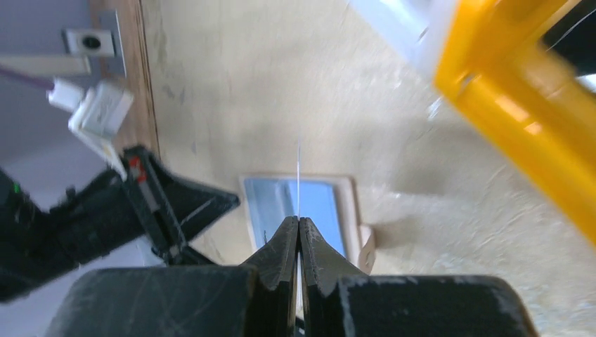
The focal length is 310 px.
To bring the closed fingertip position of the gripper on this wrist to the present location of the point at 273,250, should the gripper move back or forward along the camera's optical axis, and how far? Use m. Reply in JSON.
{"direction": "back", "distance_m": 0.053}

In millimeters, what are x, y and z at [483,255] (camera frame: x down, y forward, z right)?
(51, 188, 112)

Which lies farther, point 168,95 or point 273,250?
point 168,95

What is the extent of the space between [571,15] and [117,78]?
0.616 metres

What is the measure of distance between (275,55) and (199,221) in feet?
0.598

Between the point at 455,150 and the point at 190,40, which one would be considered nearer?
the point at 455,150

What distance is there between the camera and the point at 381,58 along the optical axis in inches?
8.02

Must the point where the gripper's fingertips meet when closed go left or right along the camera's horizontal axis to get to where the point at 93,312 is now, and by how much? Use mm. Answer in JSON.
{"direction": "left", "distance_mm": 19}

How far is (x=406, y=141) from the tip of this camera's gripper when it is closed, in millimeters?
103

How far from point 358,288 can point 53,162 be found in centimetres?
76.6

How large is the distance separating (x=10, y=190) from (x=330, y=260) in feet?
0.662

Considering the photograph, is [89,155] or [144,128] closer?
[144,128]

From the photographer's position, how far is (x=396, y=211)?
22.5 centimetres

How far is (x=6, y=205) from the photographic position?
0.174 m

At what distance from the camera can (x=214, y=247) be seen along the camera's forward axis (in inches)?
18.17

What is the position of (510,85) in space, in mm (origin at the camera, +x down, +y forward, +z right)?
(-38, 130, 89)

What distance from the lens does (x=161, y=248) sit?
0.270 meters

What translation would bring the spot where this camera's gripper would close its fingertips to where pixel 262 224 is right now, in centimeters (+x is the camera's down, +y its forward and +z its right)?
(3.2, 19.9, -4.5)

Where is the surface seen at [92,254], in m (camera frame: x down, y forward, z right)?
(0.067, 0.246, -0.172)

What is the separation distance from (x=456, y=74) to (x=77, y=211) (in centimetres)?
28.2

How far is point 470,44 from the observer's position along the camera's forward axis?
0.108 metres

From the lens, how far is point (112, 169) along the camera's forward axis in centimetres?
26.6

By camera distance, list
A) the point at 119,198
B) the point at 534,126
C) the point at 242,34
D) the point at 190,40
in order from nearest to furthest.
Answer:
the point at 534,126 < the point at 119,198 < the point at 242,34 < the point at 190,40

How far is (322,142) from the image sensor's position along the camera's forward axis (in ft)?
0.849

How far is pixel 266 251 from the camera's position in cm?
9.6

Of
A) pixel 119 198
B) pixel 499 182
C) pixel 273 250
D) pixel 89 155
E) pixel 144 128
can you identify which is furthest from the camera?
pixel 89 155

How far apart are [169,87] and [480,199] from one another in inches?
16.36
